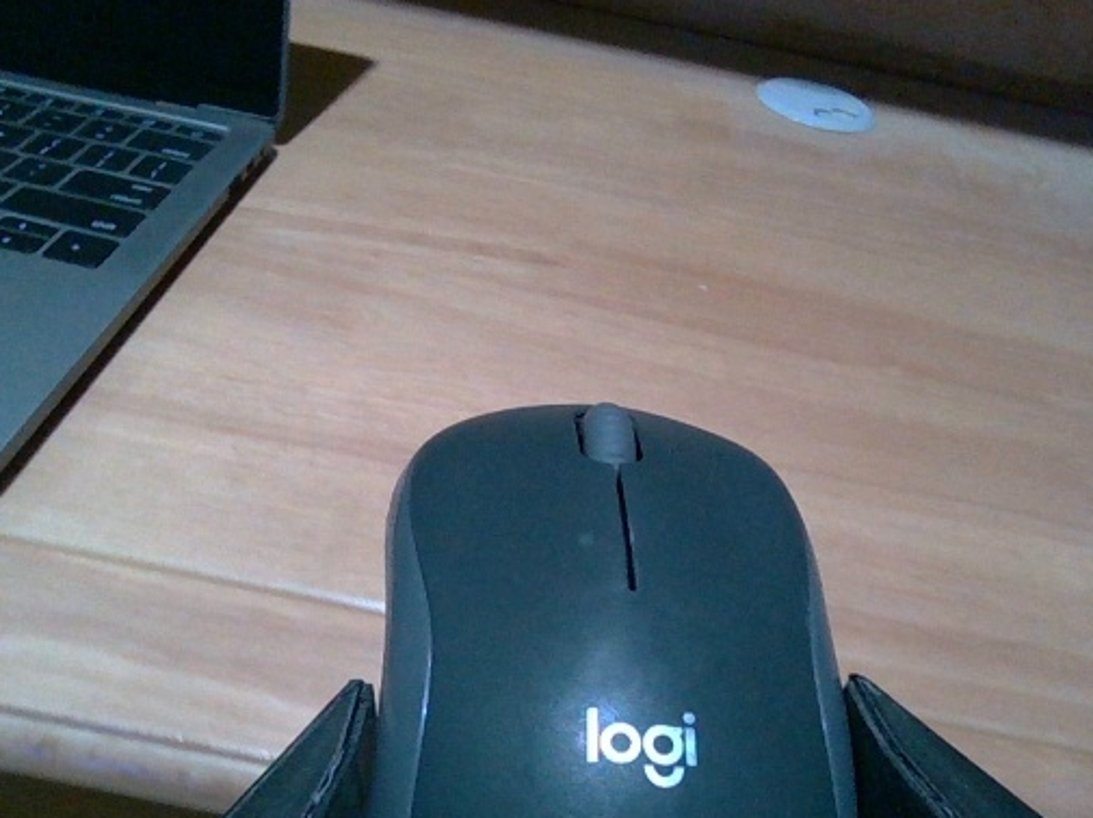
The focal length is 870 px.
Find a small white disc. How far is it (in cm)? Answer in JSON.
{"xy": [814, 107], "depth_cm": 46.9}
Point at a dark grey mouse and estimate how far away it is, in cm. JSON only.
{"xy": [615, 706], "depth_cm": 8.7}
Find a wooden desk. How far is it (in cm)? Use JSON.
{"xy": [550, 273], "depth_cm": 30.6}
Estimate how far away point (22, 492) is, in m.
0.199
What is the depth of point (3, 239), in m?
0.251
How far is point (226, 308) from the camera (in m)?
0.261
